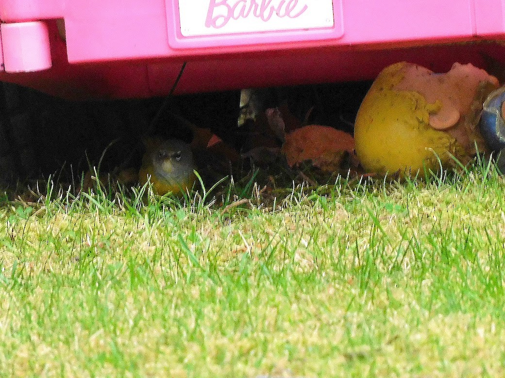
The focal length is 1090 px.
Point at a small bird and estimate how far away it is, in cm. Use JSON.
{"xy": [167, 166], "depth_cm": 96.7}
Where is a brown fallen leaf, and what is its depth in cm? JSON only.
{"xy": [318, 147], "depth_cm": 102.4}
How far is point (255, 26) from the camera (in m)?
0.790
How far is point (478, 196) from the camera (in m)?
0.849
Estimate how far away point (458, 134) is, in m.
0.924
